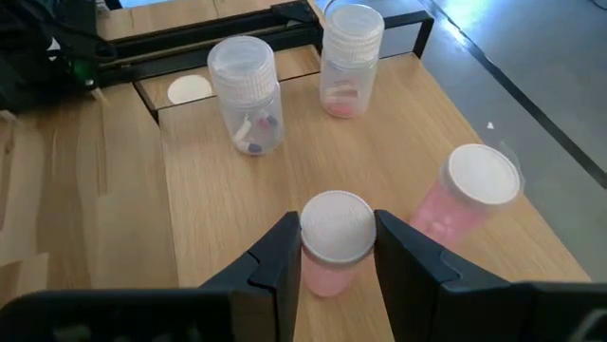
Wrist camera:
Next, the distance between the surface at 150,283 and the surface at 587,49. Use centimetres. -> 249.7 cm
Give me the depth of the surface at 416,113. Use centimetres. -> 20.7 cm
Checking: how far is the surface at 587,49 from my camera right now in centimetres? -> 180.3 cm
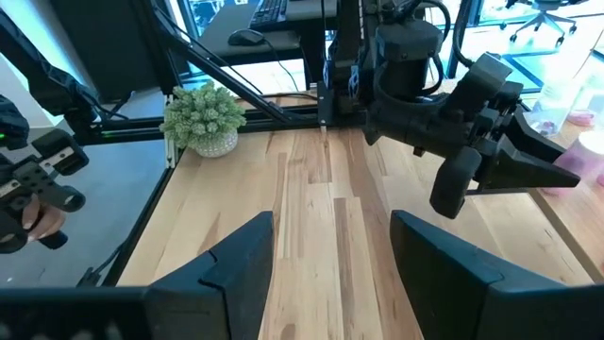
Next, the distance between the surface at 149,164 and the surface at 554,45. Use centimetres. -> 348.2 cm
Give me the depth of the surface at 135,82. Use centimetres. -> 280.3 cm
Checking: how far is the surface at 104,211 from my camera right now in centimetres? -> 54.9 cm
